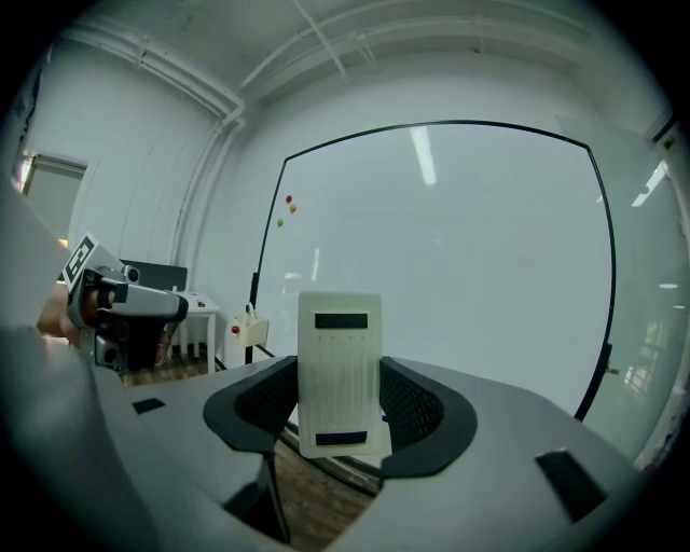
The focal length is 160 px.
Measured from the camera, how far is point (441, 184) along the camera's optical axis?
0.34 meters

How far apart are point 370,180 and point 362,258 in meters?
0.24

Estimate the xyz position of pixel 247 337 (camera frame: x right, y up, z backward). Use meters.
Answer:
(-0.360, -0.237, -0.541)

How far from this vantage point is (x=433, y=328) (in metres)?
0.32

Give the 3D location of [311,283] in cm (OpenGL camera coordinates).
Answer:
(-10.0, -2.4, -51.1)

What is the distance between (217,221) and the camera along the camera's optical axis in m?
1.50

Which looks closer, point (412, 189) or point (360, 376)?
point (360, 376)

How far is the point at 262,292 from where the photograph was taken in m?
0.64

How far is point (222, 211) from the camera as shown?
1493 mm

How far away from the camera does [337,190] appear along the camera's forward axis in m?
0.49

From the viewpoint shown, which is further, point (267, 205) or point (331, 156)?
point (267, 205)

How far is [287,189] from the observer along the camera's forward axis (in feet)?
2.06

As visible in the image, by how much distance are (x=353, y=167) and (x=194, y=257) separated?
1849mm

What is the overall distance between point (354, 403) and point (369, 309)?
5.8 cm

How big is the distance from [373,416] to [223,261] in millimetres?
1702

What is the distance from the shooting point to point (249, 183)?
1.29 meters

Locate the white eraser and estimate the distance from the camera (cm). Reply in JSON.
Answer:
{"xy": [341, 373], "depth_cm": 8.4}
